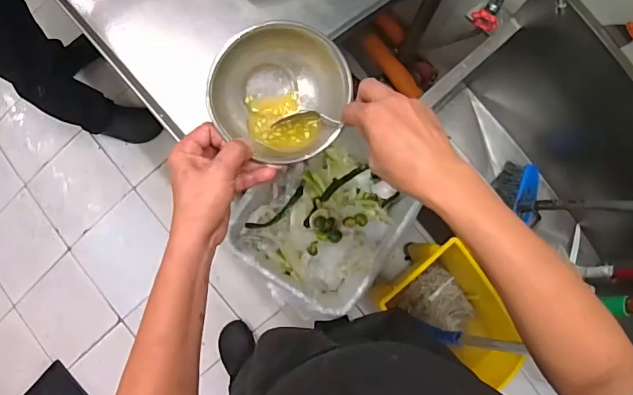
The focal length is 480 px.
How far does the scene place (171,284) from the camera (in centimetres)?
42.8

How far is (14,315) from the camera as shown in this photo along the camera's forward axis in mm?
1285

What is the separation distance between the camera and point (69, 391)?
49.62 inches

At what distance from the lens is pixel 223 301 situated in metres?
1.348

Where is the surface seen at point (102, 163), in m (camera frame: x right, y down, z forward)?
(-0.661, -0.120, 1.403)

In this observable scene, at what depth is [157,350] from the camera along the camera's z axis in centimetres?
39.9

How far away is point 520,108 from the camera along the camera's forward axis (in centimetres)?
109.2

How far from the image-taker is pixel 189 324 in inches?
16.89

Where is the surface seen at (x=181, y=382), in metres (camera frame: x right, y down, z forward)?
(-0.123, 0.168, 0.405)

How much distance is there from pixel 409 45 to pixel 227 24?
634 millimetres

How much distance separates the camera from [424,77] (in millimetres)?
1286

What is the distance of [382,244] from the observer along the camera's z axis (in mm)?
1026

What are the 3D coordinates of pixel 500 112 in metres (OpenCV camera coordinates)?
(0.462, -0.222, 1.139)
